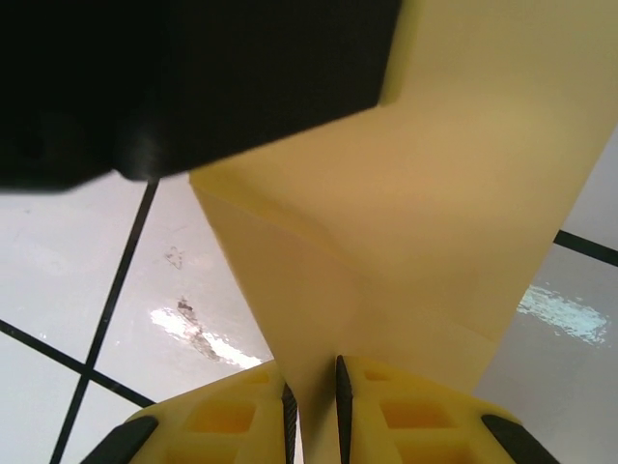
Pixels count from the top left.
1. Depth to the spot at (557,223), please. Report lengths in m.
About 0.103 m
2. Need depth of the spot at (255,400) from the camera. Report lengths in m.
About 0.069 m
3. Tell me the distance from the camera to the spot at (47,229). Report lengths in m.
About 0.135 m
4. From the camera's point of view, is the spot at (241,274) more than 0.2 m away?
No
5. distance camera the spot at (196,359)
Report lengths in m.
About 0.125 m
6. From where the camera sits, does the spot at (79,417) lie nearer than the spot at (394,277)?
No
